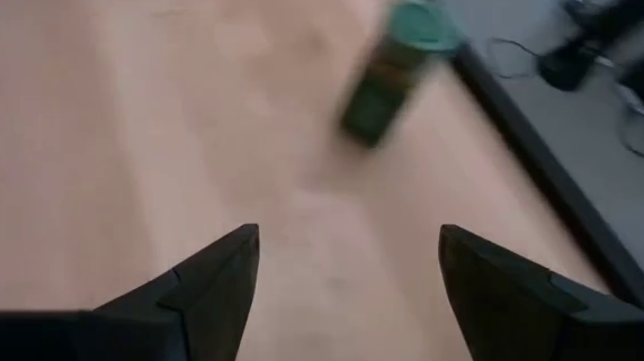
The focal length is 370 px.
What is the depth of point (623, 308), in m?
0.061
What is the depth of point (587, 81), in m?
1.791
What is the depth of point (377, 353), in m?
0.223
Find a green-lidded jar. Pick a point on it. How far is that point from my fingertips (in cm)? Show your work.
Where the fingertips would meet: at (348, 237), depth ≈ 10.9 cm
Green-lidded jar: at (394, 72), depth ≈ 22.4 cm
Forward = object depth − fingertip depth = 22.4 − 10.9 = 11.5 cm
Right of the fingertips ≈ 3.9 cm
Down from the fingertips ≈ -8.2 cm
Total distance = √(forward² + right² + down²) = √(11.5² + 3.9² + (-8.2)²) = 14.7 cm
